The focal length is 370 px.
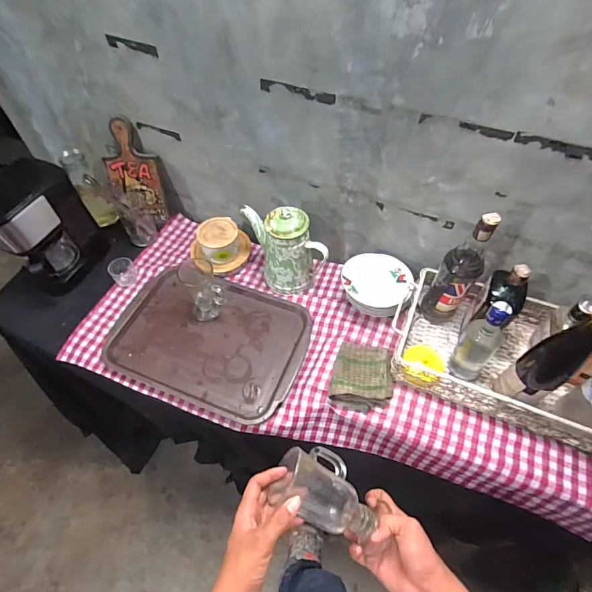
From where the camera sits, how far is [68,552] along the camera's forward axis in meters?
1.257

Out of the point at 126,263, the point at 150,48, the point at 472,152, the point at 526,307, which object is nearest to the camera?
the point at 472,152

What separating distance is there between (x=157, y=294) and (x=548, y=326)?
0.884m

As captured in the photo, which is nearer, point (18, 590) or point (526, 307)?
point (526, 307)

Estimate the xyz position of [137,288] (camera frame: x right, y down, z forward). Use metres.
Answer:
(-0.415, -0.020, 0.982)

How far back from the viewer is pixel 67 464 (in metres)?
1.394

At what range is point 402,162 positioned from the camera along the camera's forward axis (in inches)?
28.02

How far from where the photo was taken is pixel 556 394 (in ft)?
2.504

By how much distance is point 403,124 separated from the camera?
2.143 ft

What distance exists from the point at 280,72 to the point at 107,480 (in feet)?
4.768

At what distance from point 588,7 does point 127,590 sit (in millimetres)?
1738

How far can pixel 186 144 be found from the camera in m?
0.930

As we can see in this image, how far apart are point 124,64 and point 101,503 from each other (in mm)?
1393

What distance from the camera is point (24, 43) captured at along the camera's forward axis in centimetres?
90.4

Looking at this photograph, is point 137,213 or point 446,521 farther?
point 446,521

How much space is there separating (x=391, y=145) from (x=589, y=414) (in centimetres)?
61.2

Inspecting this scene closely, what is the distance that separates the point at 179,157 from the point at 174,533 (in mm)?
1208

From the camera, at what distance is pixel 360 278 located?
84.8cm

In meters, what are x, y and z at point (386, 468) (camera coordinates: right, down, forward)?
(0.335, 0.639, 1.388)

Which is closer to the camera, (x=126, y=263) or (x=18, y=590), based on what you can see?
(x=126, y=263)

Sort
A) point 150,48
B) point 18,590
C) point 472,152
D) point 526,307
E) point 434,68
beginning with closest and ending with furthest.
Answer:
point 434,68 < point 472,152 < point 150,48 < point 526,307 < point 18,590

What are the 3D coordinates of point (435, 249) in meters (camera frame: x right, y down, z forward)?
(0.311, -0.104, 0.830)

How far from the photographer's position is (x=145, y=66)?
2.605 ft
